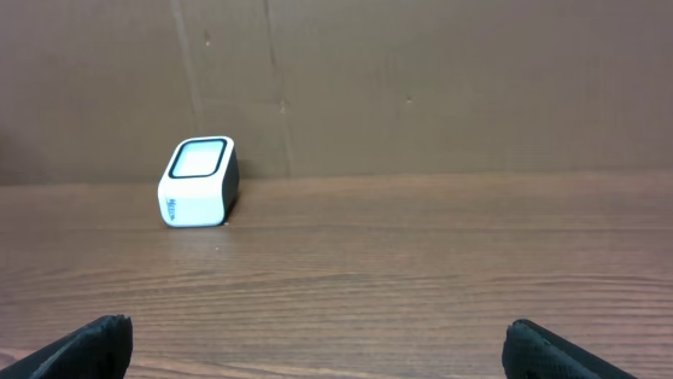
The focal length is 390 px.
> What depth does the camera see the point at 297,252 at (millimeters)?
About 452 mm.
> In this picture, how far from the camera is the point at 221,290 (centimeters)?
About 39.9 cm.
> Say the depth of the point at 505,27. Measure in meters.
About 0.517 m.
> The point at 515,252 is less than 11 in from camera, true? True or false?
False.
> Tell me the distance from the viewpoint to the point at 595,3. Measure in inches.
About 19.5 in.
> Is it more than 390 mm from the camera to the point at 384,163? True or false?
True.
